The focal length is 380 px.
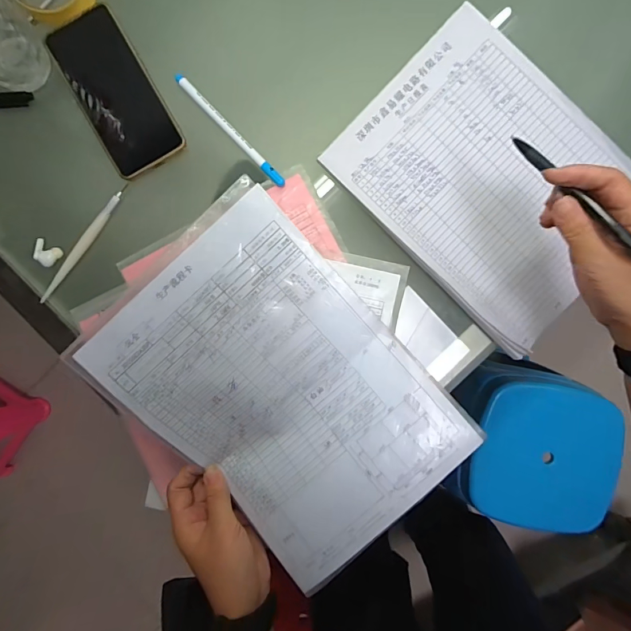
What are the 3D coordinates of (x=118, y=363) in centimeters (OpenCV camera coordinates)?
(-16.5, 4.0, 32.0)

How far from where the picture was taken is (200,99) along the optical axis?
386mm

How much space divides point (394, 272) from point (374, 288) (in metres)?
0.026

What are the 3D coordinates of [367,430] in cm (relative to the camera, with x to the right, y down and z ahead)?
(4.7, 10.3, 34.3)

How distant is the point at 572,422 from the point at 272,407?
0.618 m

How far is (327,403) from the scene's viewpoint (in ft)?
1.155

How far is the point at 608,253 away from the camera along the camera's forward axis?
27.3 cm

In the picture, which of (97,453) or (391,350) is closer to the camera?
(391,350)

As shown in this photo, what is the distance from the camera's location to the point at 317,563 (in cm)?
33.8

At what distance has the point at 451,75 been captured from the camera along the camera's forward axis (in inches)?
15.23

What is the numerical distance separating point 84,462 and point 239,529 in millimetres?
1494

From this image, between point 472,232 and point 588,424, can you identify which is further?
point 588,424

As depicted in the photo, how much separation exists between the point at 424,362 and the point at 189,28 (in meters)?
0.521

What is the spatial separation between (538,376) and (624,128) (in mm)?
431

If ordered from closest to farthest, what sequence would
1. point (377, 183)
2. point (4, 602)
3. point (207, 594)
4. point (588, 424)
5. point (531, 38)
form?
1. point (207, 594)
2. point (377, 183)
3. point (531, 38)
4. point (588, 424)
5. point (4, 602)

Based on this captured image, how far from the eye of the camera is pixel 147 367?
32.3 centimetres

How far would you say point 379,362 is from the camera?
13.58 inches

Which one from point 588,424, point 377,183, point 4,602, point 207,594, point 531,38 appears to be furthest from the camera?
point 4,602

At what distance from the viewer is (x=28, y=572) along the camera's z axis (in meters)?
1.304

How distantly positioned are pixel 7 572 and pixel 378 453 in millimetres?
1587

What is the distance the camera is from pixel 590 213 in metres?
0.275

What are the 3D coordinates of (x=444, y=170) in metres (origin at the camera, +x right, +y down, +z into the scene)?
(0.132, -0.148, 0.390)

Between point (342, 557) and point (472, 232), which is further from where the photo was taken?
point (472, 232)
